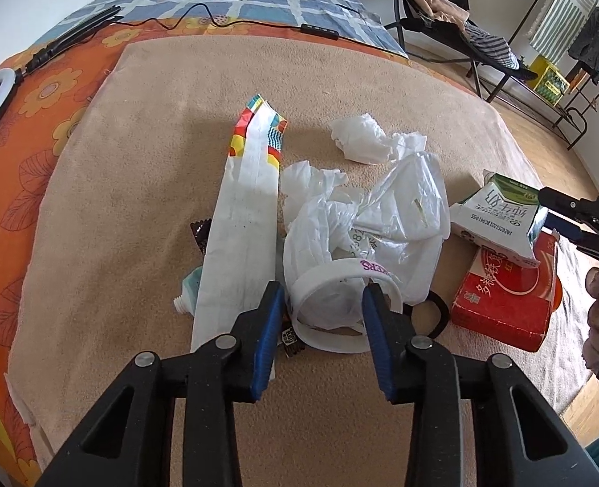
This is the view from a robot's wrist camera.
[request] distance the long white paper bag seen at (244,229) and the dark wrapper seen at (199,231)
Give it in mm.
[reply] 27
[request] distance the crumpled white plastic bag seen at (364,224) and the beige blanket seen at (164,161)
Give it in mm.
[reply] 152
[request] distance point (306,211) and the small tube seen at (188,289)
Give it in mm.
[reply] 74
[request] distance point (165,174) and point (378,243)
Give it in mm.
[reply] 153
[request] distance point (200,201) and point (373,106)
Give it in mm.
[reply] 220
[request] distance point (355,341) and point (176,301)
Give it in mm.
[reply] 104
